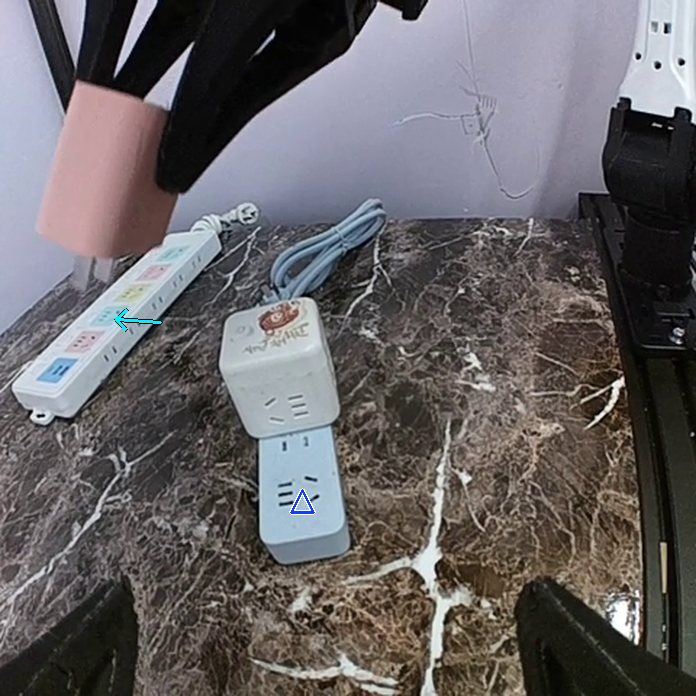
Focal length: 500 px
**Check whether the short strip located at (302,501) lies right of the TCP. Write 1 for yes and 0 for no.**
0

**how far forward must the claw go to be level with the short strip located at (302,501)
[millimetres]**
Around 133 millimetres forward.

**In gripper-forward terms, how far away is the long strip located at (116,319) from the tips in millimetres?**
366 millimetres ahead.

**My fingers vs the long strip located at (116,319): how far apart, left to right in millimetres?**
It comes to 204 millimetres left.

